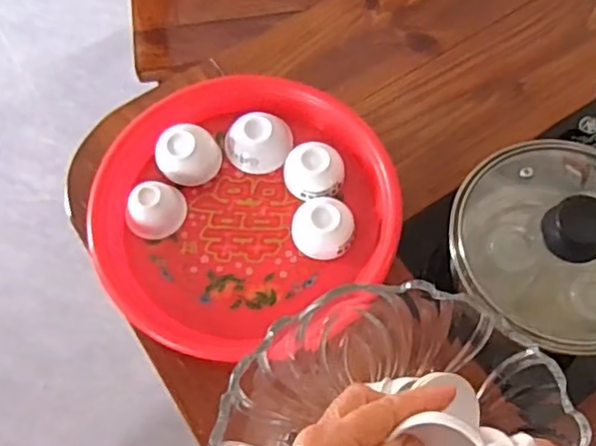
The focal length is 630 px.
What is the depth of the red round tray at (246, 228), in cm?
55.0
